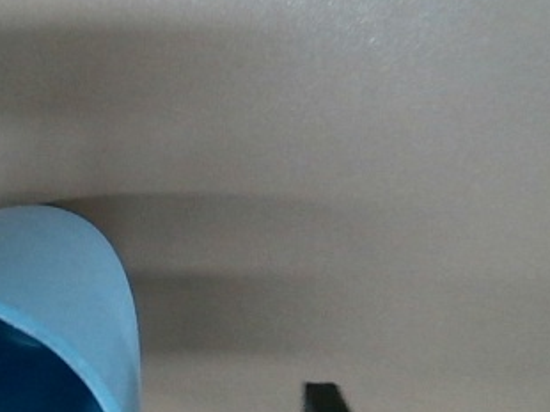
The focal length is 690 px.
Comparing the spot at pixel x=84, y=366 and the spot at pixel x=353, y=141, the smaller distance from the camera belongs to the spot at pixel x=84, y=366.
